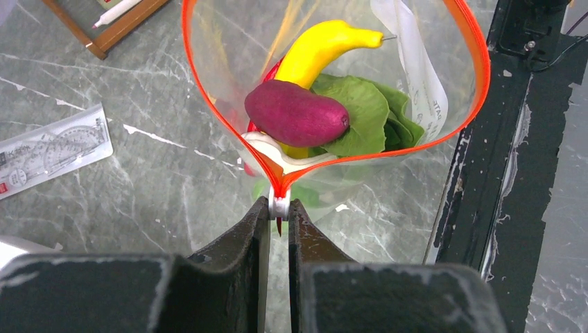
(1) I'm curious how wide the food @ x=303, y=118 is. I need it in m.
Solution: Something like 0.043 metres.
